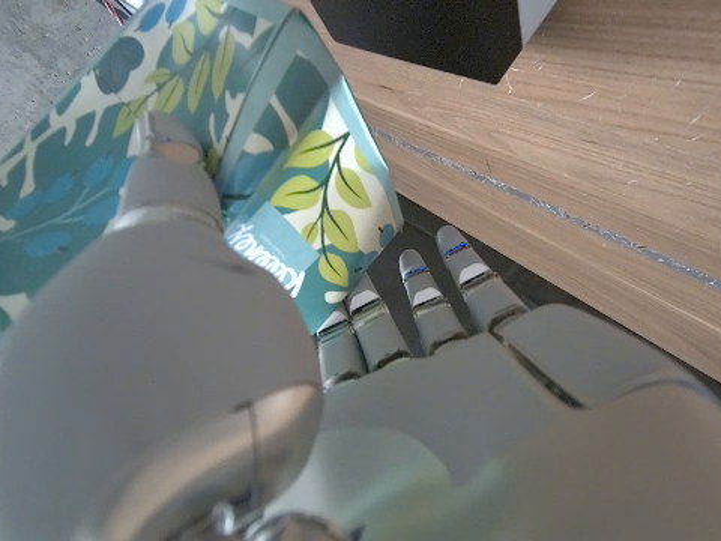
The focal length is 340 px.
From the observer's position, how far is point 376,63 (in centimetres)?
45.5

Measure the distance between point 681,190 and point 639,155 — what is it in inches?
1.70

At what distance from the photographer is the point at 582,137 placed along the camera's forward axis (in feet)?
0.959

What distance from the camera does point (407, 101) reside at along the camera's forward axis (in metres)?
0.470

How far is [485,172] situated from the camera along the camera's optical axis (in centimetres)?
47.2

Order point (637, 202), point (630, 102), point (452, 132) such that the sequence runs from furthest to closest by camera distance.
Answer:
point (452, 132) → point (637, 202) → point (630, 102)

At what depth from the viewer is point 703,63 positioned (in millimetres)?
182

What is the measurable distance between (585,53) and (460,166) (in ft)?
0.928

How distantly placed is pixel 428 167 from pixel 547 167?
266 mm

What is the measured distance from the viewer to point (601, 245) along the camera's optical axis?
408 millimetres

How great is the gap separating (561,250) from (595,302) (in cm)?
15.0

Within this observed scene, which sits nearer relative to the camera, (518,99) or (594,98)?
(594,98)

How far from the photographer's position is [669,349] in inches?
19.89

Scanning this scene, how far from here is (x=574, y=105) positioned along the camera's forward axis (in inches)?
10.70

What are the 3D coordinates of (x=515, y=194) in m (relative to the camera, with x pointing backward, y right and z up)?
(-0.464, 0.223, 0.099)

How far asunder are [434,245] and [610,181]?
0.480m

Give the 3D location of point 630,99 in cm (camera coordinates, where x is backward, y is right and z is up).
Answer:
(-23.2, 19.8, 11.4)

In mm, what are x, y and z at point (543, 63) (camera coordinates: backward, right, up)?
(-263, 148, 153)

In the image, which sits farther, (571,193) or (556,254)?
(556,254)

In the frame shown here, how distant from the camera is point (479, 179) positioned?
0.503 m

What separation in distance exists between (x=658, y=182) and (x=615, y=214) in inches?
3.04

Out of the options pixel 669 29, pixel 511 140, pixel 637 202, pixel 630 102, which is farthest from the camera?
pixel 511 140

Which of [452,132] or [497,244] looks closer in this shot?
[452,132]
